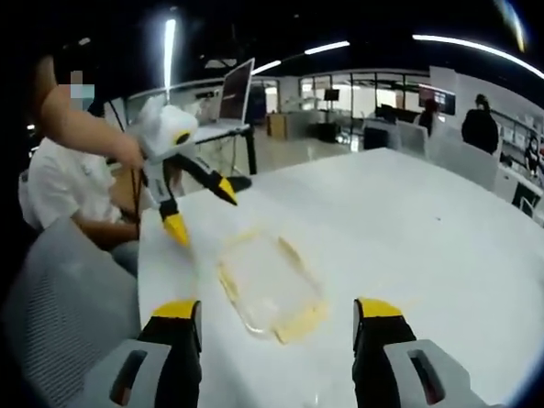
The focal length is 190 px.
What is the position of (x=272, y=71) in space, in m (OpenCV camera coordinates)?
(-0.016, -3.675, 4.503)

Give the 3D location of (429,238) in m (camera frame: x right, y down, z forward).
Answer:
(0.309, 0.066, 0.284)

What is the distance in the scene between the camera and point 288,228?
0.36m

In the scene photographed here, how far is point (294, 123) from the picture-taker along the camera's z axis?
14.384 ft

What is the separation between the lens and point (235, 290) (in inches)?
9.41

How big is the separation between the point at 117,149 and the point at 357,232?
423 millimetres

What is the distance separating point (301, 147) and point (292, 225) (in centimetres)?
389.7

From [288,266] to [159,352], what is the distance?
0.24 meters

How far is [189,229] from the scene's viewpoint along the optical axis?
37.2 cm

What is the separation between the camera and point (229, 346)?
6.66 inches

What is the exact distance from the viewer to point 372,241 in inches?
11.95

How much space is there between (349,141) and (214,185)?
446.0cm

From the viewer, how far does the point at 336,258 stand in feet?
0.92

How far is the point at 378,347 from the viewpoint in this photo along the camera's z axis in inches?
2.18

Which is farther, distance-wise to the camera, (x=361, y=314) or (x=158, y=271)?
(x=158, y=271)

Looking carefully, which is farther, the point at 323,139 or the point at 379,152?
the point at 323,139

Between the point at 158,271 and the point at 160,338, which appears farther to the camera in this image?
the point at 158,271

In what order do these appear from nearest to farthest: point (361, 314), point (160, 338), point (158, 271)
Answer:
point (160, 338), point (361, 314), point (158, 271)

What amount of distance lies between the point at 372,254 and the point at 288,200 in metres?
0.23

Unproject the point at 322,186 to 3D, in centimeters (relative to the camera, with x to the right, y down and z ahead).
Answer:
(13.7, -4.8, 51.6)

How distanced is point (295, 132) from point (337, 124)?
3.394 ft

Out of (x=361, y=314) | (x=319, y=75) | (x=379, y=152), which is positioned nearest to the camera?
(x=361, y=314)

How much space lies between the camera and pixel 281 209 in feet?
1.38
